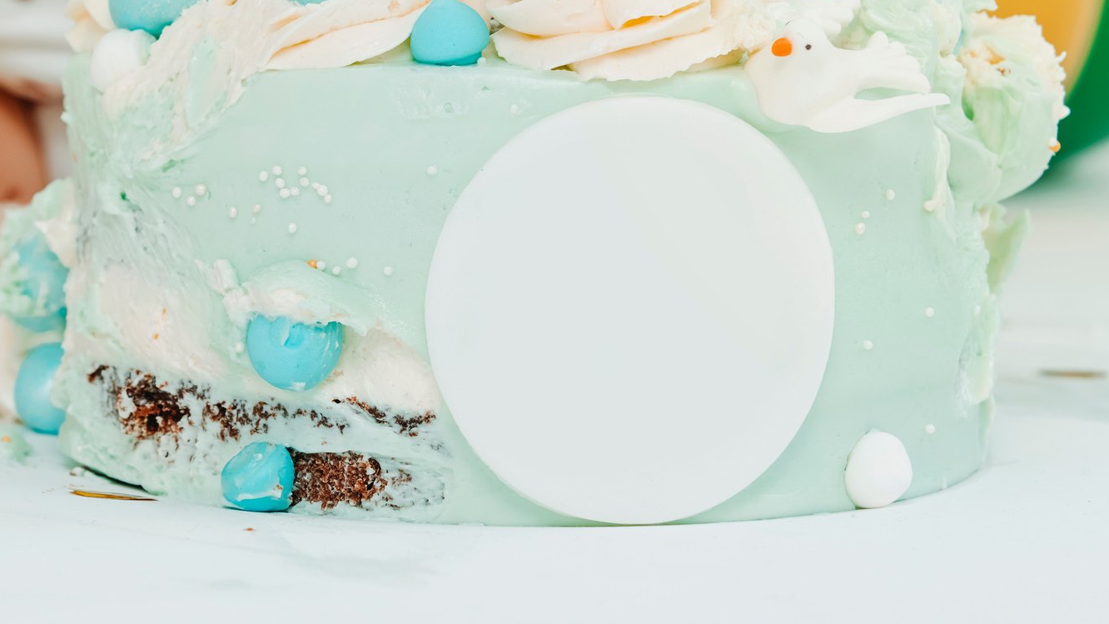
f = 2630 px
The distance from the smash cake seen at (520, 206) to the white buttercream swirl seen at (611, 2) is 3 centimeters.
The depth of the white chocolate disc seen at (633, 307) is 39 centimeters.
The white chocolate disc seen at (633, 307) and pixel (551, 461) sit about 3 centimeters from each other.
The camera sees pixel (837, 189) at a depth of 40 centimeters.
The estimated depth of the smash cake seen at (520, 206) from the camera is 40 centimeters.
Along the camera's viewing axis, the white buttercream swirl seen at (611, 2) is 40 centimeters out.
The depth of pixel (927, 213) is 41 centimeters.
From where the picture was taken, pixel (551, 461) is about 40 centimeters away.
